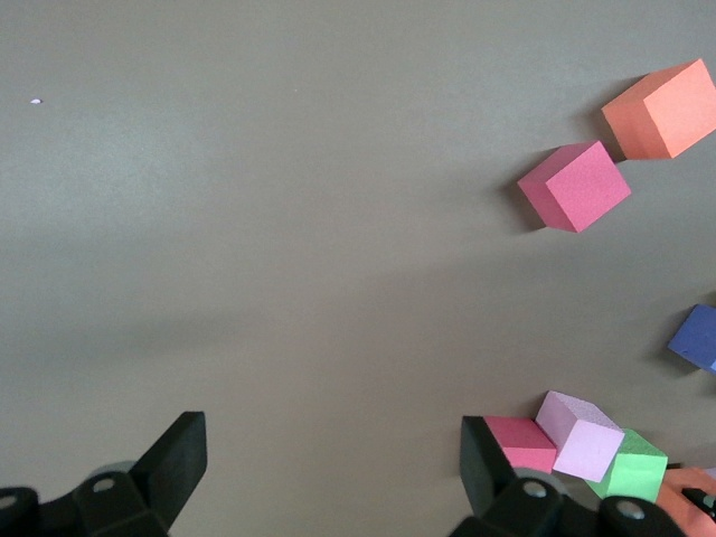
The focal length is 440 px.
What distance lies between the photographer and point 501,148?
43.4 centimetres

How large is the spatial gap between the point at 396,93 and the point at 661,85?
9.17 inches

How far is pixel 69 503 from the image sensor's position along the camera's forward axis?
0.10 m

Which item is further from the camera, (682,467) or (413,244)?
(682,467)

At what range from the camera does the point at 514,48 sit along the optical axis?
16.30 inches

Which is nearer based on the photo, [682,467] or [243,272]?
[243,272]

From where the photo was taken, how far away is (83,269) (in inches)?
16.85

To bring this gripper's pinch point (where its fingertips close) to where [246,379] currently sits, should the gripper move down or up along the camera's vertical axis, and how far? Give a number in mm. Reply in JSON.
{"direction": "down", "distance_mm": 53}

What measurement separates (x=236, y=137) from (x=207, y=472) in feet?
1.21

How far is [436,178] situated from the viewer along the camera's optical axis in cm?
43.6

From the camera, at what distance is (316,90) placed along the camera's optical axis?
0.41m

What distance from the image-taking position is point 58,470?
18.69 inches

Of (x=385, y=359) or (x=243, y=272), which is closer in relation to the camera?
(x=243, y=272)

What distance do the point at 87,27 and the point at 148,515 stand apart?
44.5cm

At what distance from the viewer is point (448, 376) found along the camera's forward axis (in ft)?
1.60

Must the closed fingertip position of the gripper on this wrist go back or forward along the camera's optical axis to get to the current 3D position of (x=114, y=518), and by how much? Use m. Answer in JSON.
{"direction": "back", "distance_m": 0.075}

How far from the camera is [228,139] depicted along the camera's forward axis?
16.21 inches

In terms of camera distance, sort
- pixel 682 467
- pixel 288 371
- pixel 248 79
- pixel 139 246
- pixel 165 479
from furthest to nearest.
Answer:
pixel 682 467 > pixel 288 371 > pixel 139 246 > pixel 248 79 > pixel 165 479

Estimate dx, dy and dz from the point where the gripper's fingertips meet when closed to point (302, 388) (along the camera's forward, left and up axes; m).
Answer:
(0.311, 0.054, -0.064)

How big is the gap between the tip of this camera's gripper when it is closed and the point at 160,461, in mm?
66

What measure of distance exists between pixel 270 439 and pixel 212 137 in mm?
327

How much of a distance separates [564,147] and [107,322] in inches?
19.47

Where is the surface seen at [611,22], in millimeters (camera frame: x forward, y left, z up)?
(416, -242, 242)

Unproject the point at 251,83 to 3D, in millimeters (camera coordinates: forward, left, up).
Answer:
(402, 103, 177)

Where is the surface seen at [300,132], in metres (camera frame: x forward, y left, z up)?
(0.416, 0.059, 0.135)

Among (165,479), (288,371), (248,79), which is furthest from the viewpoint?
(288,371)

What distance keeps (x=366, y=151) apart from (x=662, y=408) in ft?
1.53
